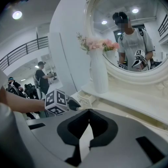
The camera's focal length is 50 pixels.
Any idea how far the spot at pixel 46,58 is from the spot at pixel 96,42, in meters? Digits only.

3.651

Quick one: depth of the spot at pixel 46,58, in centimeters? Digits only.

254.1

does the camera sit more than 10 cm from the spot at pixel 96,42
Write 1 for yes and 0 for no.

1

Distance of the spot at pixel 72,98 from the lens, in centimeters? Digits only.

29.6

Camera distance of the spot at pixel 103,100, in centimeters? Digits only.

33.5

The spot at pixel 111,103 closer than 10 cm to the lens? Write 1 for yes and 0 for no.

0

